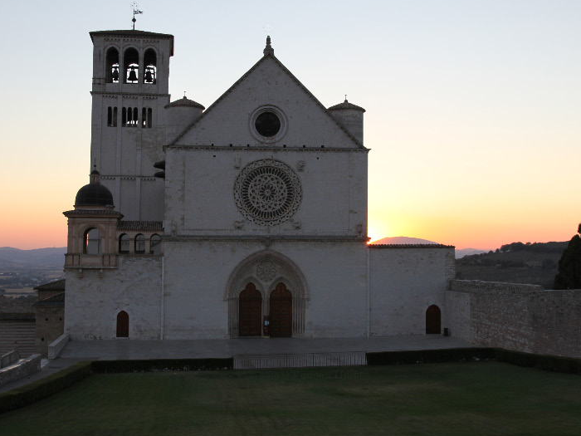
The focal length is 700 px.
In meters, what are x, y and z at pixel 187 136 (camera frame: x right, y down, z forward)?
(-5.64, -4.43, 37.79)

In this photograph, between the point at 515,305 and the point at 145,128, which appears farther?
the point at 145,128

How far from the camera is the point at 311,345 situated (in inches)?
1392

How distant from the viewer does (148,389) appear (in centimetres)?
2451

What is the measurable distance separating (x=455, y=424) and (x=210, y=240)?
73.0ft

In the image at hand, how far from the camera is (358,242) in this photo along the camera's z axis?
3865 centimetres

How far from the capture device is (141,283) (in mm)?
36855

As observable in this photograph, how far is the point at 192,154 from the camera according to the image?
37.8 m

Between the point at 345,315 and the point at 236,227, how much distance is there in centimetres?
765

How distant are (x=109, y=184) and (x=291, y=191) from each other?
50.3 ft

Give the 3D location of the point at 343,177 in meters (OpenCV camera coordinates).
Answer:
(2.91, -2.26, 38.80)

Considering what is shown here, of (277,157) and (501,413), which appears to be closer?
(501,413)

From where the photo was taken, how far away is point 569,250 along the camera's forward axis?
41455mm

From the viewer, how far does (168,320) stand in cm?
3697

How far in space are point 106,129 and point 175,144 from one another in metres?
12.5

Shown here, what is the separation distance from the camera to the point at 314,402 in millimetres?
21328

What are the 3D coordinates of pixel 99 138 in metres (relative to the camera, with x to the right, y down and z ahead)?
(-13.26, -5.52, 47.87)

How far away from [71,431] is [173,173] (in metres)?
22.1

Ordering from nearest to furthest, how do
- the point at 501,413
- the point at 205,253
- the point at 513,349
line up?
the point at 501,413, the point at 513,349, the point at 205,253

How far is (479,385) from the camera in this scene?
23784 mm

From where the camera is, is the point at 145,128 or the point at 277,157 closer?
the point at 277,157

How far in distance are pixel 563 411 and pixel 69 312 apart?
85.0ft

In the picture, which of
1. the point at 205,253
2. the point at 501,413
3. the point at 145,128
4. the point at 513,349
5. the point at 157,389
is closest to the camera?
the point at 501,413
